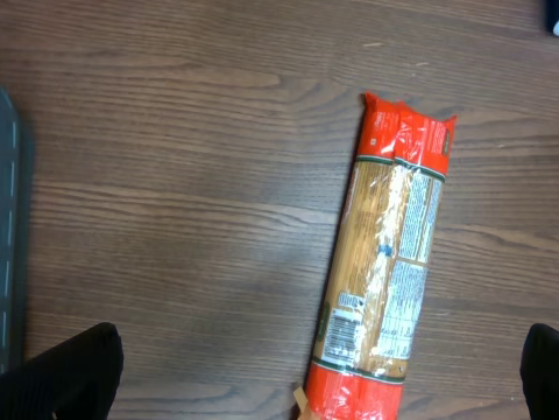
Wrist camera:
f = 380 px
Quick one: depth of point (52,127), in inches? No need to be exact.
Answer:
14 inches.
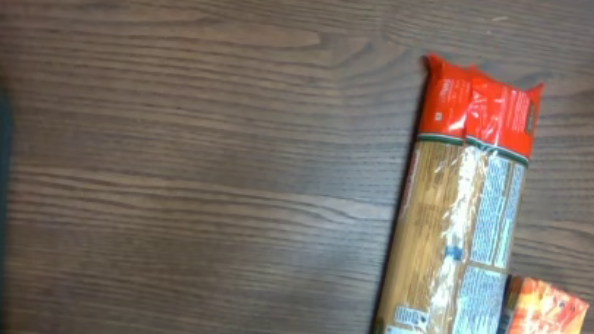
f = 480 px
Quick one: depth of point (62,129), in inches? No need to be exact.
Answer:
14 inches.
